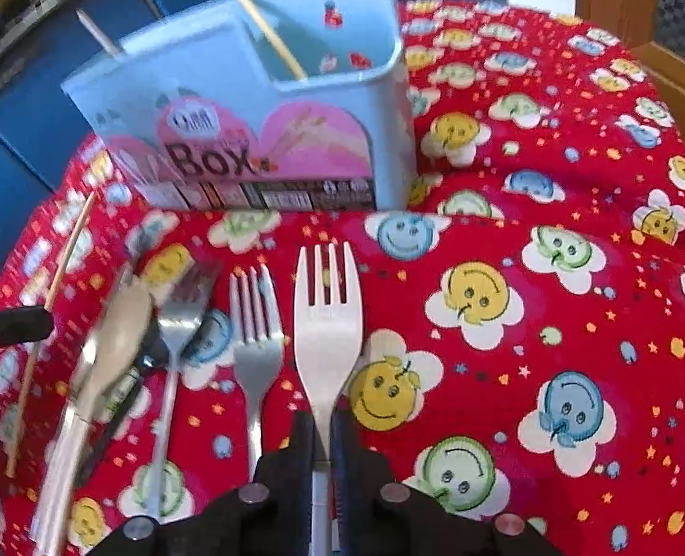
Tell me if the red smiley cloth at (x=593, y=329) is beyond 5 cm from the camera. (yes/no)
Yes
Less than 30 cm from the camera: is that where the metal forks at (x=257, y=329) is? (yes/no)
Yes
Report the depth value at the white plastic fork at (x=326, y=323). Roughly is fine.
About 14 cm.
